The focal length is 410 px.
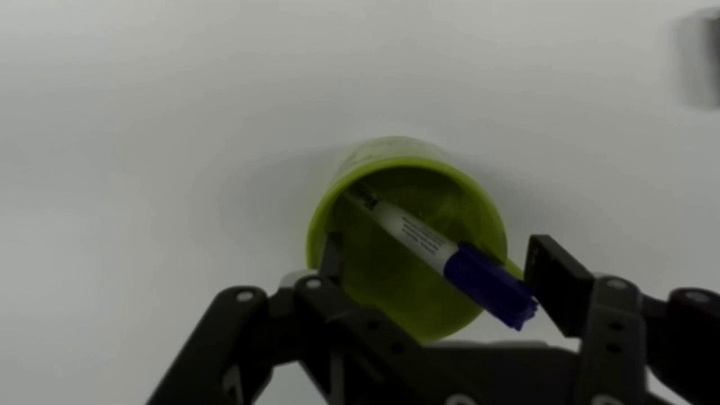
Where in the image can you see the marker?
(435,248)

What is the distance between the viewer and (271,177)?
26.6 cm

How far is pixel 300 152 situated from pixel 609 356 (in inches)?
8.20

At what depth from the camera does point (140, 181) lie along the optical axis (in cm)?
27.0

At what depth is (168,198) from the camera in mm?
272

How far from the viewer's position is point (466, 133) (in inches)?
10.00

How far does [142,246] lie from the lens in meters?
0.282

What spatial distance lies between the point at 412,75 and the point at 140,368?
0.940 ft

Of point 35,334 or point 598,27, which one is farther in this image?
point 35,334

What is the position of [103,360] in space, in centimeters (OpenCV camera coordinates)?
(-19.3, 11.6, 30.8)

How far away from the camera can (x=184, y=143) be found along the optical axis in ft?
0.858

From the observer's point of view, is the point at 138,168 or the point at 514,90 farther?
the point at 138,168

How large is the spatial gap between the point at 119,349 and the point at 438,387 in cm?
31.1

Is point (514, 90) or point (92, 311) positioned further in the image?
point (92, 311)

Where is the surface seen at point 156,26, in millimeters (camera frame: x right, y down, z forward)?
(-122, -106, 243)

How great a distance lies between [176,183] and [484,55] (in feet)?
0.682

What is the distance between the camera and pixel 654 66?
0.787 feet

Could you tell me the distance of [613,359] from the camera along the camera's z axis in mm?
83

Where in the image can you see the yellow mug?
(390,284)
